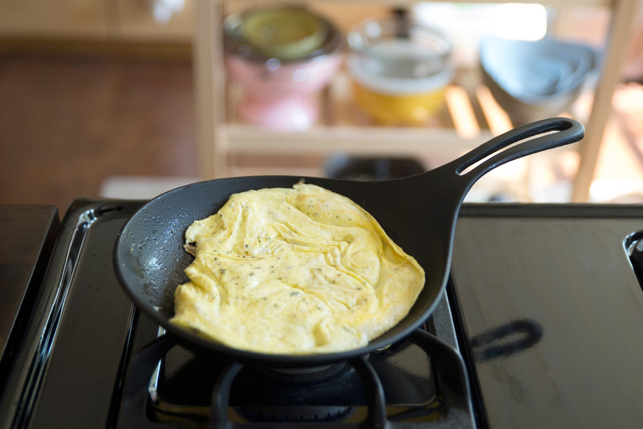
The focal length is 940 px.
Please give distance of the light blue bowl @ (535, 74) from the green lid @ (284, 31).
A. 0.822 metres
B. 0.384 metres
B. 0.384 metres
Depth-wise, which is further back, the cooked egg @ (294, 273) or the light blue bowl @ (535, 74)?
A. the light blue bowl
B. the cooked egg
A. the light blue bowl
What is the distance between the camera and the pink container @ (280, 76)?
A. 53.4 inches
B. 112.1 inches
A. 53.4 inches
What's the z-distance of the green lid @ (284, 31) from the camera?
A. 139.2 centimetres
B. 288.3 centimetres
A. 139.2 centimetres
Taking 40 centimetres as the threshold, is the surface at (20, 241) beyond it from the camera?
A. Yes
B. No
A. Yes
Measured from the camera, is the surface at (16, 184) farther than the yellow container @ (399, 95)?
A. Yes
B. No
A. Yes
